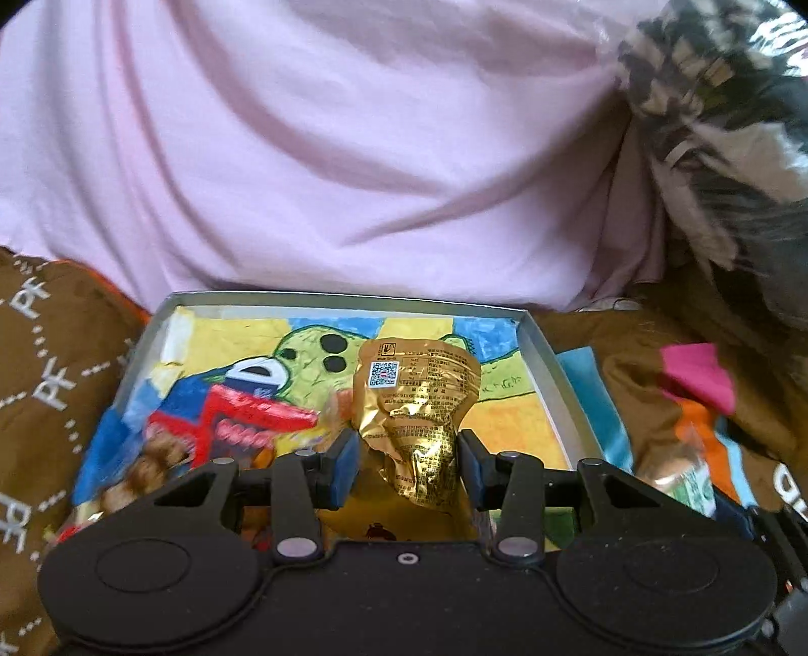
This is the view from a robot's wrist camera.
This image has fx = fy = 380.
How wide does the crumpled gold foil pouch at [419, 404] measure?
The estimated width of the crumpled gold foil pouch at [419, 404] is 4.6 cm.
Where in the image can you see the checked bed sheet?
I don't see any checked bed sheet in this image.
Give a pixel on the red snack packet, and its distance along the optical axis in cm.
[238, 419], 22.9 cm
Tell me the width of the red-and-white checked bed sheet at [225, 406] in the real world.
I can't see the red-and-white checked bed sheet here.
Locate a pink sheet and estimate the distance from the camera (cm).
[329, 152], 29.9 cm
